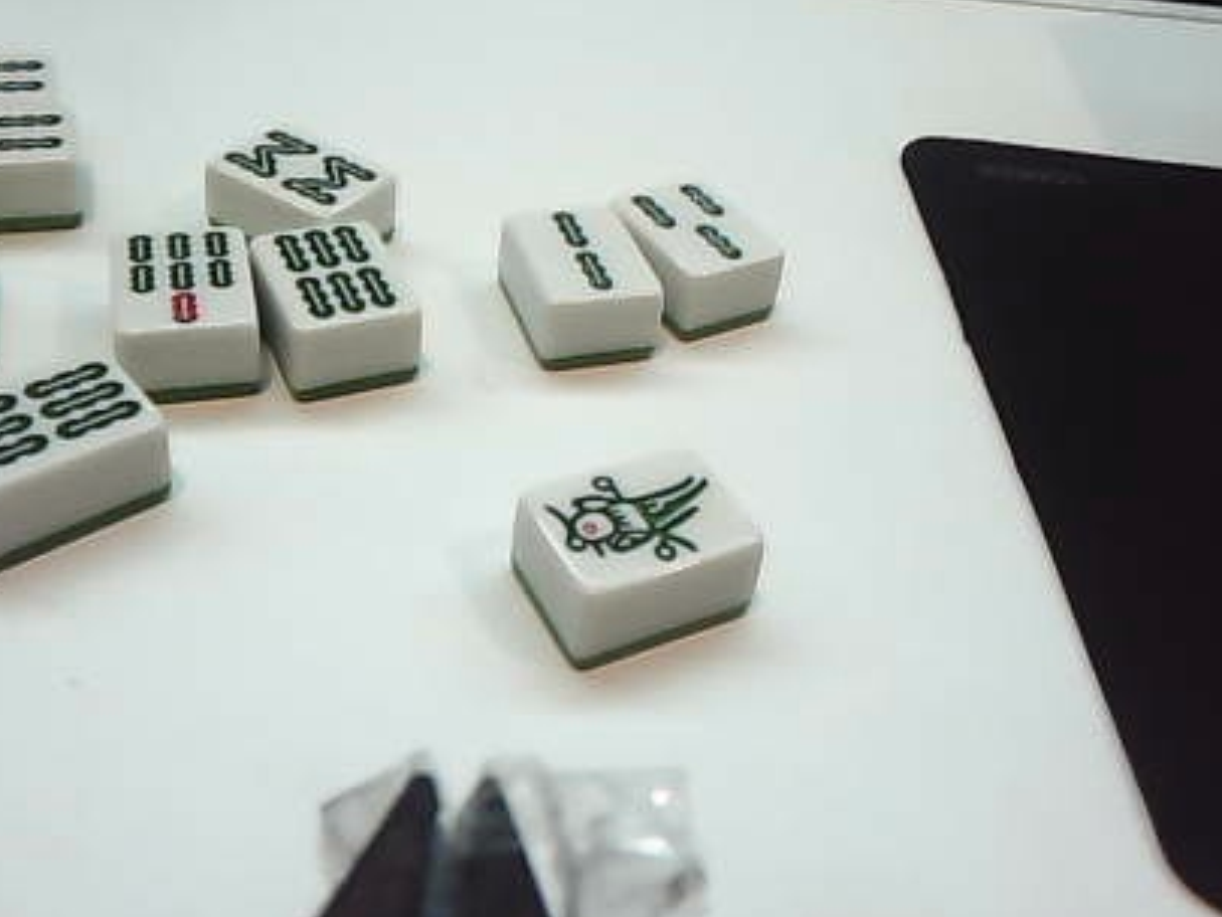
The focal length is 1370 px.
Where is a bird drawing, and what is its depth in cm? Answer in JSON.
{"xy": [598, 526], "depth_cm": 27.7}
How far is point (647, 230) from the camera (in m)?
0.373
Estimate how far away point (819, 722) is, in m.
0.271
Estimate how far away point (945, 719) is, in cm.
27.5
